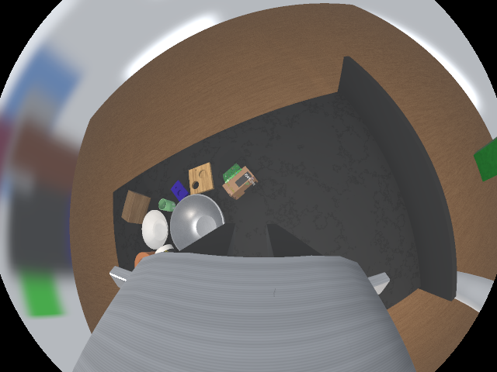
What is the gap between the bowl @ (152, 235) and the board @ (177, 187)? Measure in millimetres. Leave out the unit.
63
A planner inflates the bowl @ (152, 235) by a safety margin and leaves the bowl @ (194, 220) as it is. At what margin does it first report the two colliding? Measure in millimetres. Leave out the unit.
42
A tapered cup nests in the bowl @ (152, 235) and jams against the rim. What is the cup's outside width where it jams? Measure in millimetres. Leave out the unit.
118
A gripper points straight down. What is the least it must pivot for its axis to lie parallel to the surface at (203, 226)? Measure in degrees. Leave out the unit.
90
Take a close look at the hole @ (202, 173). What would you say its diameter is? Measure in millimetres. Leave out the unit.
25
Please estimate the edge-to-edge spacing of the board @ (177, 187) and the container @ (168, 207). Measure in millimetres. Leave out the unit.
19
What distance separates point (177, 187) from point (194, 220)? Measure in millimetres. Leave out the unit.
118
